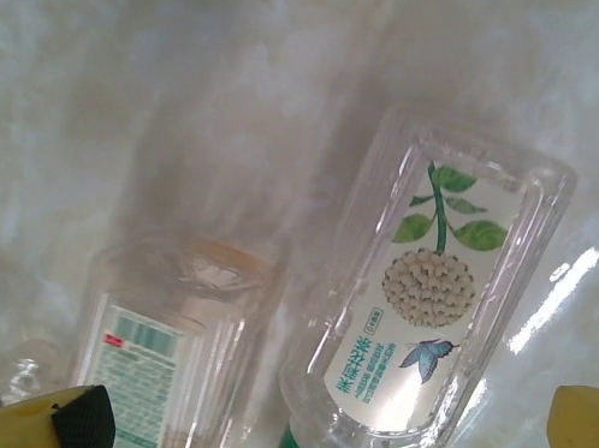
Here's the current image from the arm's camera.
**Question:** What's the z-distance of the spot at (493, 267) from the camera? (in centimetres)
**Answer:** 12.4 cm

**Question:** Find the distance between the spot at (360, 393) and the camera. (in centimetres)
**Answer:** 13.6 cm

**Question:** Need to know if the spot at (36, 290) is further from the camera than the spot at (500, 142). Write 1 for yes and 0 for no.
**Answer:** 1

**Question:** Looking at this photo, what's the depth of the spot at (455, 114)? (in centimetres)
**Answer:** 17.5 cm

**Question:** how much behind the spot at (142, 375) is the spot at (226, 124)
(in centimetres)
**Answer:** 4.5 cm

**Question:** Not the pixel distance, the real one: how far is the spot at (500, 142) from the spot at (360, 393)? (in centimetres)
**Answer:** 10.5 cm

